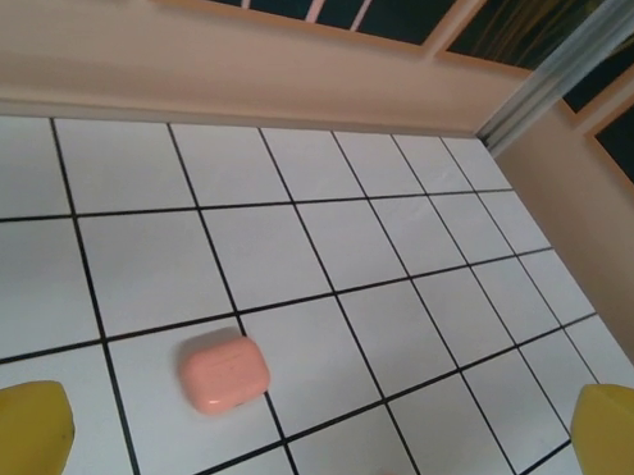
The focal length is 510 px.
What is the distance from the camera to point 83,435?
0.981 ft

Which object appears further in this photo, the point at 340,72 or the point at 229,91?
the point at 340,72

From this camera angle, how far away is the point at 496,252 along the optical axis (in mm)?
621

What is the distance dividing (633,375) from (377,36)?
0.509m

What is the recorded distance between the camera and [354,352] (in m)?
0.431

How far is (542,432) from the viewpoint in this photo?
489 millimetres

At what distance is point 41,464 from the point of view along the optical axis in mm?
86

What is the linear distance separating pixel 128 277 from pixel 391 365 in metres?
0.230

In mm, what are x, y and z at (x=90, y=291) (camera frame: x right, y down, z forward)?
(-156, 37, 349)

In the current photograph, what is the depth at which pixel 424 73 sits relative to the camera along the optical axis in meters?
0.627

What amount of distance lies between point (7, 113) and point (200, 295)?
211mm

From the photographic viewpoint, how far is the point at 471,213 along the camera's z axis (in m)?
0.644

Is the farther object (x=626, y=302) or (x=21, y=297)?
(x=626, y=302)

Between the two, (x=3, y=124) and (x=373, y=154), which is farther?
(x=373, y=154)

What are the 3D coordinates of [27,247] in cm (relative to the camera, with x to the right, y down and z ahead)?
(-19.8, 0.7, 34.3)

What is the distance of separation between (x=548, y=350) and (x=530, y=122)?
0.375 m

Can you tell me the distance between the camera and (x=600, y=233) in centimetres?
71.6

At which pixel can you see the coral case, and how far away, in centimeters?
(224, 371), 34.4 centimeters
